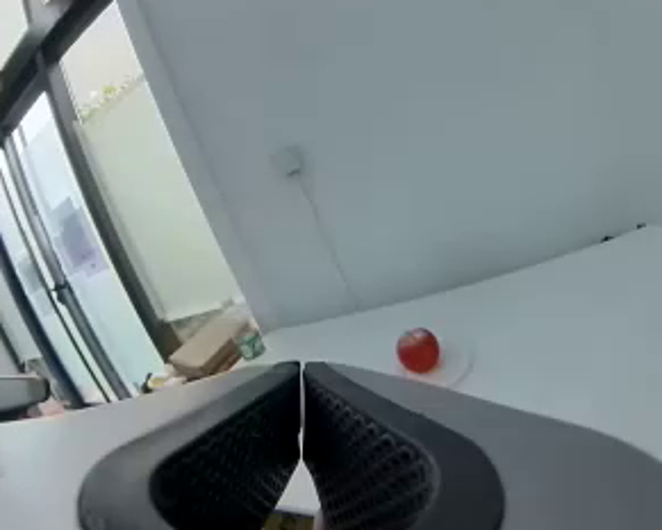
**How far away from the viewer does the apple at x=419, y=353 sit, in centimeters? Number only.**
63.6

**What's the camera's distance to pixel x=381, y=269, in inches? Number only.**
40.7

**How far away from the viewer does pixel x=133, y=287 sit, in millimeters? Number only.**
1693

